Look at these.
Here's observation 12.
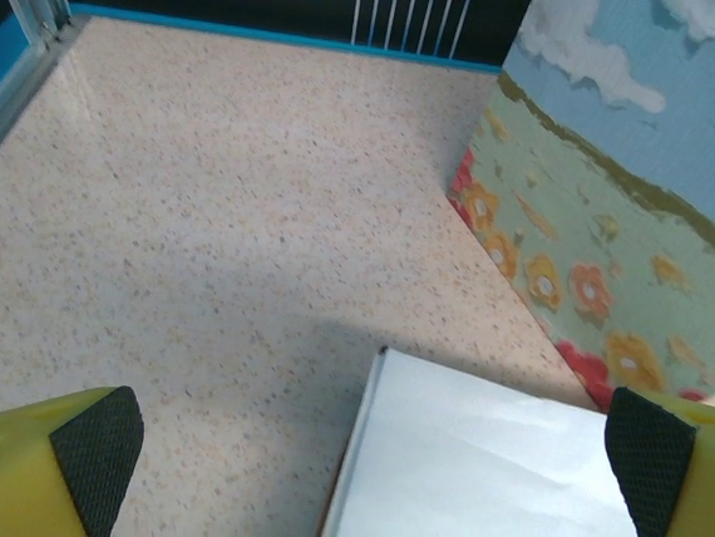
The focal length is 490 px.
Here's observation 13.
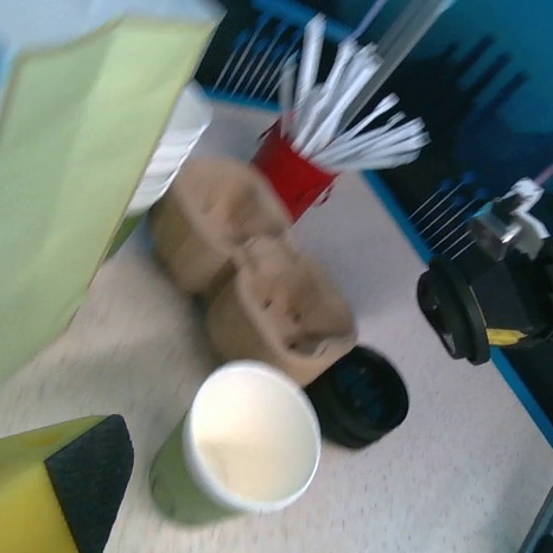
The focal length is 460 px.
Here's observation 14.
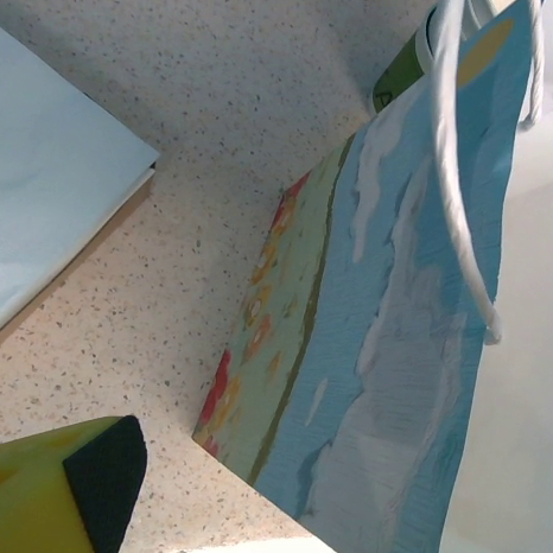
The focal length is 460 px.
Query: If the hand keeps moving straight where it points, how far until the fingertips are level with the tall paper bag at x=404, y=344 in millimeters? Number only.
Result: 55
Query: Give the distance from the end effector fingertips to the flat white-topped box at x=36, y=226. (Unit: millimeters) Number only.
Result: 243
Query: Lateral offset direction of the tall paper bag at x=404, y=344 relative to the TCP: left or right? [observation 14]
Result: right
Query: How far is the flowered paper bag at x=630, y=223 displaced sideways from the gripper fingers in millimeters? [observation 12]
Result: right 133
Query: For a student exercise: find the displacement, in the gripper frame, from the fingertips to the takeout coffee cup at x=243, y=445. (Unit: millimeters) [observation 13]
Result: left 74, then down 182, then forward 163
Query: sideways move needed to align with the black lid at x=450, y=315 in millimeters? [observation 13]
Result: right 68
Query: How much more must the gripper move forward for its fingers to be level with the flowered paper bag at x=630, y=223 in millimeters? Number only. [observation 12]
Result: 162
